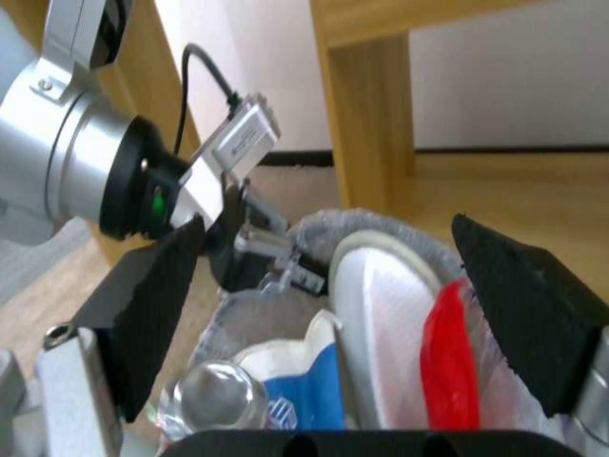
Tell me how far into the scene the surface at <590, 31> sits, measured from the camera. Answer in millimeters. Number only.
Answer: 623
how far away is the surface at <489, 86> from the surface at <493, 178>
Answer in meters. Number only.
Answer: 0.193
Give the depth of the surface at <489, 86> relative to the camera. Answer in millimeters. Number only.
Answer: 742
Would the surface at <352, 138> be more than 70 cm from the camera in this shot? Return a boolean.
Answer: False
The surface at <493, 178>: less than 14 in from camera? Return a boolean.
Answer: False
